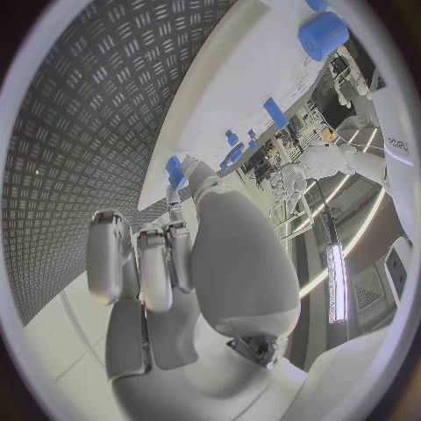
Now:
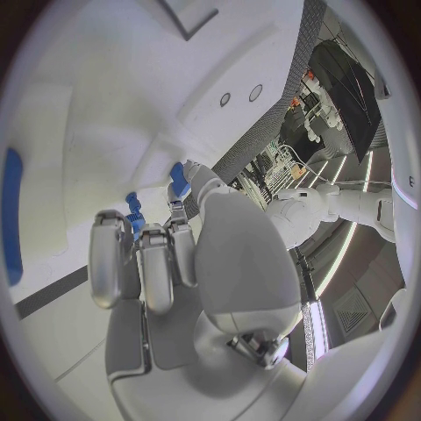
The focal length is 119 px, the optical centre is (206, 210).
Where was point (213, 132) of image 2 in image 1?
[283, 106]
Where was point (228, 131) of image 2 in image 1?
[287, 104]
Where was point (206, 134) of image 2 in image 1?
[281, 107]
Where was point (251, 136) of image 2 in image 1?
[293, 104]
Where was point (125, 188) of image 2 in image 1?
[251, 126]
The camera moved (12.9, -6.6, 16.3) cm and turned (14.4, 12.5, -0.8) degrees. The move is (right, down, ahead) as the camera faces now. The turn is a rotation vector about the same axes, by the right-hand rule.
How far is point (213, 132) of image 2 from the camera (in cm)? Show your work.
Match in image 1: (283, 106)
Lens distortion: too large to triangulate
Estimated depth ≈ 13.4 cm
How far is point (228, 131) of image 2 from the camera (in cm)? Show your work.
Match in image 1: (287, 104)
Lens distortion: too large to triangulate
Estimated depth ≈ 15.5 cm
